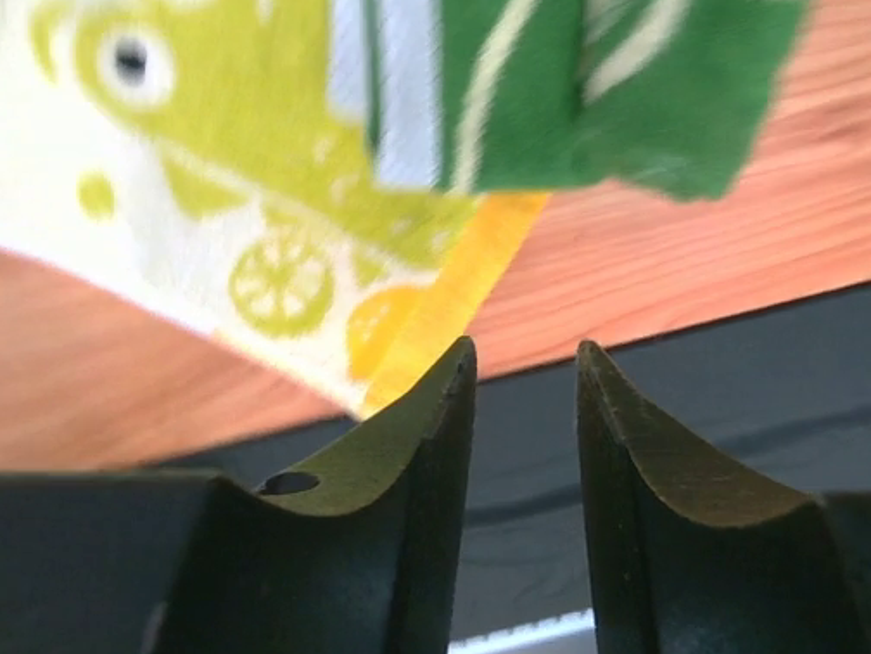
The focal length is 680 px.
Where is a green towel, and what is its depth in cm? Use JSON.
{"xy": [565, 35], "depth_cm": 19.5}
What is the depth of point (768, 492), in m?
0.072
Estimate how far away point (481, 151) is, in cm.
20.3
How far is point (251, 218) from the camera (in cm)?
22.4
